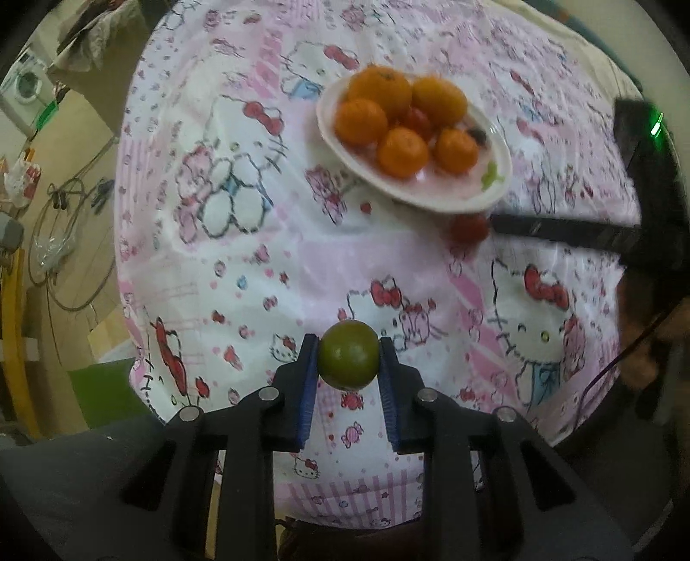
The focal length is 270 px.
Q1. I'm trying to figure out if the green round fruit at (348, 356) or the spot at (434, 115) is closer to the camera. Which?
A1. green round fruit at (348, 356)

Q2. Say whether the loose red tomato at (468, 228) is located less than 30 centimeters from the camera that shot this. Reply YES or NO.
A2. YES.

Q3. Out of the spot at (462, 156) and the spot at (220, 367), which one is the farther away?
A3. spot at (462, 156)

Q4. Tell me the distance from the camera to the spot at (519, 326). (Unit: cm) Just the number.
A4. 18.8

